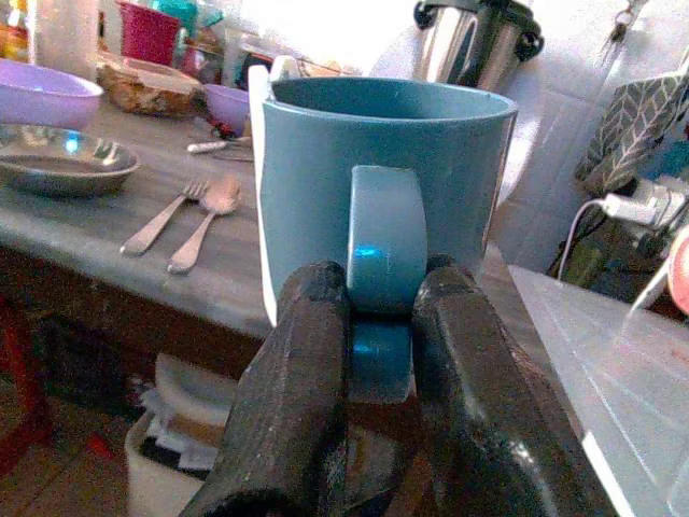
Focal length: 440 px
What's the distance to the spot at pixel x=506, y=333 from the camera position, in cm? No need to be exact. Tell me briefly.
Approximately 7 cm.

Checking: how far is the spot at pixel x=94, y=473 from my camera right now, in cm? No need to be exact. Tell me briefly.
Estimated at 85 cm.

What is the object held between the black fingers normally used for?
Drinking beverages

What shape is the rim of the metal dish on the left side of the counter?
The rim of the metal dish is round.

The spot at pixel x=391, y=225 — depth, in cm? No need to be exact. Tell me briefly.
About 9 cm.

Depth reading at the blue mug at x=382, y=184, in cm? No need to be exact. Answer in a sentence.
I'd estimate 9 cm.

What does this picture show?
A black two-fingered gripper holds a blue mug by its handle in front of a cluttered counter with bowls, a fork and a spoon.

